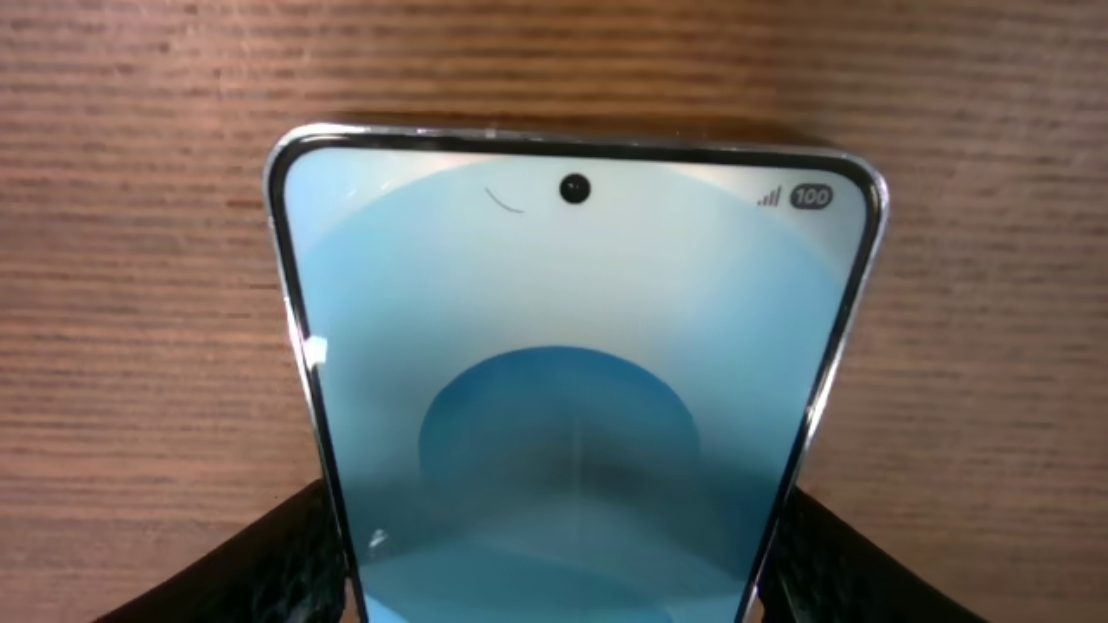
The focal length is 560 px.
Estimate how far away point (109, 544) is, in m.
0.103
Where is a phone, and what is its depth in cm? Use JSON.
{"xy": [572, 300], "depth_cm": 6.9}
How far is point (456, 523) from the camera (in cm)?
8.8
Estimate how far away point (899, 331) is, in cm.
8.3
